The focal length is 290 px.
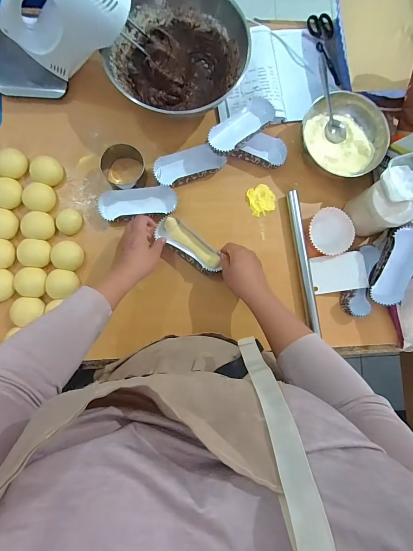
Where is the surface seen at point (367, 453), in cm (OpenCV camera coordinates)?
(11.0, 12.2, 19.9)

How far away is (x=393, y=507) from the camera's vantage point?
0.545 feet

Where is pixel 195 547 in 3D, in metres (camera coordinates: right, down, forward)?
(-0.006, 0.152, 0.162)

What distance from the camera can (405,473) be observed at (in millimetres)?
185

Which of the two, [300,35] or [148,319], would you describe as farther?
[300,35]

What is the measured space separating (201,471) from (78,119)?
650 millimetres

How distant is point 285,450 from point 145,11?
75.0 cm

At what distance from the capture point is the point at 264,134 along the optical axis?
23.89 inches

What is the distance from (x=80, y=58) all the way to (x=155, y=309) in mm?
479

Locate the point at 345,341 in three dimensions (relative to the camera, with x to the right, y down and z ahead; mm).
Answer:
(281, 132, 586)

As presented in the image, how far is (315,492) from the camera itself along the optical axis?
6.59 inches

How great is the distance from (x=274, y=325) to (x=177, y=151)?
0.393 meters

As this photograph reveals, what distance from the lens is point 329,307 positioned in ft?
1.944

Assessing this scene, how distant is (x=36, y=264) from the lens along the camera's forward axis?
54.5 cm

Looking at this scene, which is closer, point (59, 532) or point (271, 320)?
point (59, 532)

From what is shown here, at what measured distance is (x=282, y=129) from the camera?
62.6 cm

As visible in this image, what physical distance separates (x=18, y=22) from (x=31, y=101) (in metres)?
0.128

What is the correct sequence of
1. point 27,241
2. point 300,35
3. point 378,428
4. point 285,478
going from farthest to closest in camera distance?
point 300,35 → point 27,241 → point 378,428 → point 285,478

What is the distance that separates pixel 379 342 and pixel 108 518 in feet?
1.931

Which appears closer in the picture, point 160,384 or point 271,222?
point 160,384

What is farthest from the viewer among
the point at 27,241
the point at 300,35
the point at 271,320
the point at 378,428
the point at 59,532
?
the point at 300,35

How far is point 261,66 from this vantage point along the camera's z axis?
2.017 ft

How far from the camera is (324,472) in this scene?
186 millimetres
